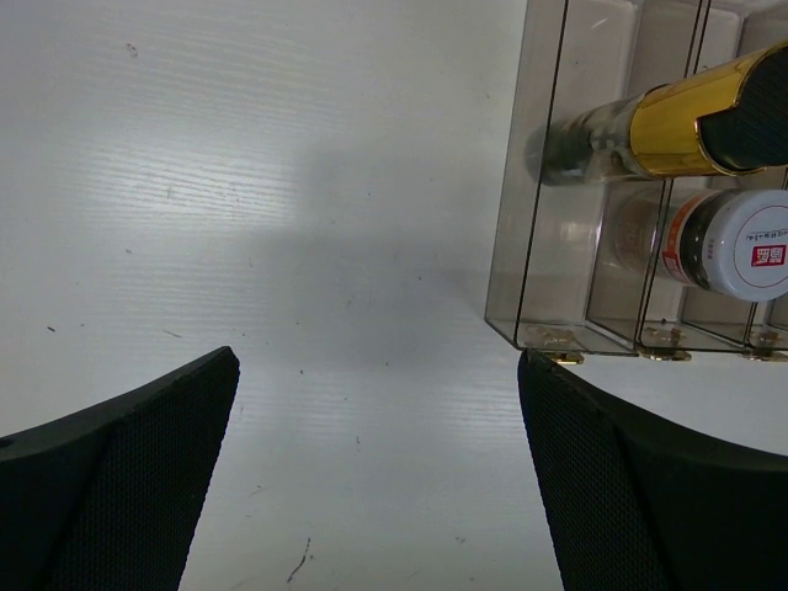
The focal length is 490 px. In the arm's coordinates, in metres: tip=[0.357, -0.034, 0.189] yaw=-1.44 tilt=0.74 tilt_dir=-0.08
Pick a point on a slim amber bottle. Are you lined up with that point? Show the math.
Slim amber bottle: at (670, 123)
Going straight down, the gripper lands at: (337, 281)
Error right in the image ≈ 0.123 m
Error up in the image ≈ 0.080 m
Image right, in the arm's axes = (cos(yaw), sin(yaw)) = (cos(-1.44), sin(-1.44)) = (0.130, -0.991)
Image up, in the arm's axes = (-sin(yaw), cos(yaw)) = (0.991, 0.130)
Move = error right · image right + error up · image up = 0.123 · (0.130, -0.991) + 0.080 · (0.991, 0.130) = (0.095, -0.111) m
Target = tip + move = (0.357, -0.034) + (0.095, -0.111) = (0.452, -0.145) m
Distance to move = √(0.095² + (-0.111)²) = 0.146 m
Lined up (within 0.02 m)? 0.146 ≥ 0.02, so no
